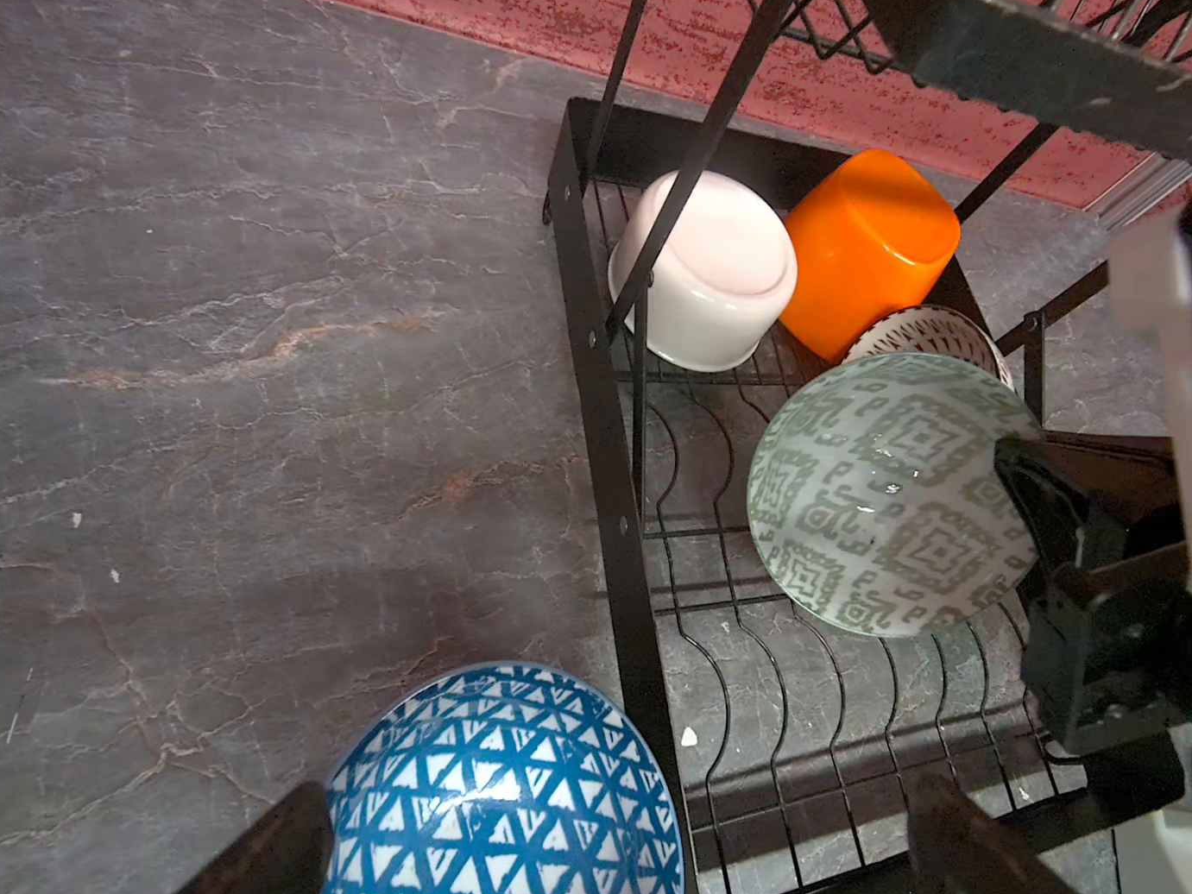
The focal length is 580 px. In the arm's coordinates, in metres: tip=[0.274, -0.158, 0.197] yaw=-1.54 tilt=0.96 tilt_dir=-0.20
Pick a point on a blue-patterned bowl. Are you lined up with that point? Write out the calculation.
Blue-patterned bowl: pixel (498, 842)
Going straight down, the gripper lands at: (491, 801)
Gap right in the picture: about 0.004 m
Gap up in the picture: about -0.013 m
Picture right, in the arm's axes = (cos(yaw), sin(yaw)) = (cos(-1.54), sin(-1.54)) = (0.031, -1.000)
Picture up, in the arm's axes = (-sin(yaw), cos(yaw)) = (1.000, 0.031)
Move = gap right * picture right + gap up * picture up = 0.004 * (0.031, -1.000) + (-0.013) * (1.000, 0.031) = (-0.013, -0.004) m
Target = tip + move = (0.274, -0.158) + (-0.013, -0.004) = (0.261, -0.162) m
Distance to move = sqrt((-0.013)^2 + (-0.004)^2) = 0.014 m
Lined up (within 0.02 m)? 0.014 < 0.02, so yes
